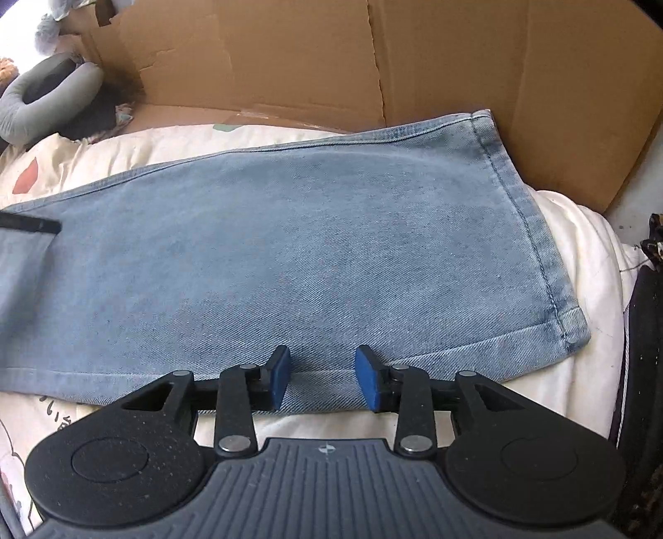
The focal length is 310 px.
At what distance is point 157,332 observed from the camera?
18.2cm

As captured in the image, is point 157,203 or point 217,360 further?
point 157,203

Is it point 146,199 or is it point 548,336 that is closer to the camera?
point 548,336

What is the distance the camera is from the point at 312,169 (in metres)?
0.237

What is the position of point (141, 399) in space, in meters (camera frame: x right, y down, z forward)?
(-0.052, 0.032, 0.071)

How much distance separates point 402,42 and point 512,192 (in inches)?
5.59

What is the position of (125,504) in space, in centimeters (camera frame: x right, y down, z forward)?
(-3.4, 3.7, 3.3)

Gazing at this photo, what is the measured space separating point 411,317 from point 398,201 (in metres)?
0.086

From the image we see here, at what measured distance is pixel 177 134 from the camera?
319 millimetres

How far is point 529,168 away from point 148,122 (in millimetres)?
553

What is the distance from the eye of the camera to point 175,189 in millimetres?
256

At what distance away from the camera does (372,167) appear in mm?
228

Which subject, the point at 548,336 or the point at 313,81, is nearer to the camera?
the point at 548,336

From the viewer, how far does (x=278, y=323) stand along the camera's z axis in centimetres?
17.7

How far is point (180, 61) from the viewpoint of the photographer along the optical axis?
0.334 meters

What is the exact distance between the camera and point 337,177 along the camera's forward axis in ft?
0.751

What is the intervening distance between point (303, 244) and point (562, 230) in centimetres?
18.5
